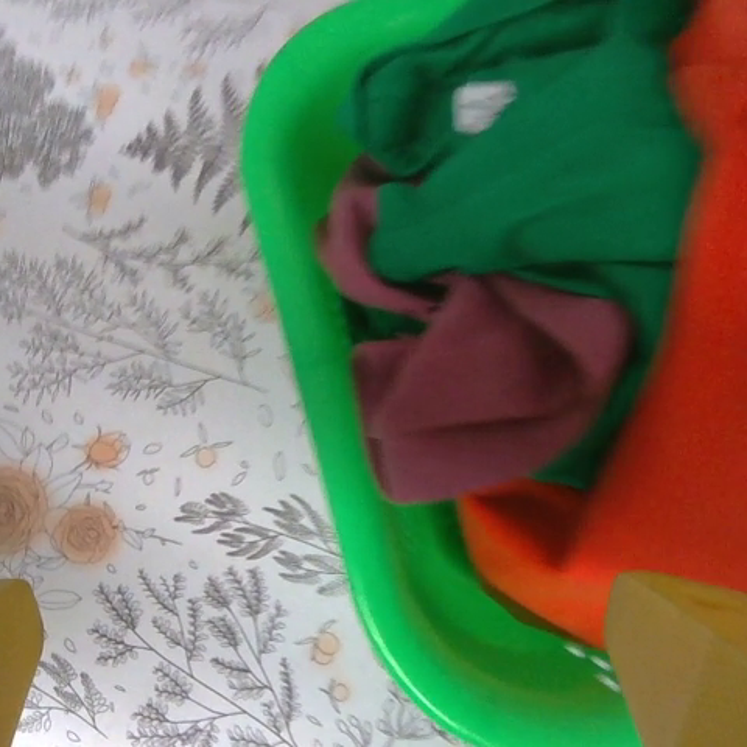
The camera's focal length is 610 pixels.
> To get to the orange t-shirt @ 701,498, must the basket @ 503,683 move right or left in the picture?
right
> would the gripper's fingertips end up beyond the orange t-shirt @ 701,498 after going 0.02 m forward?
No.
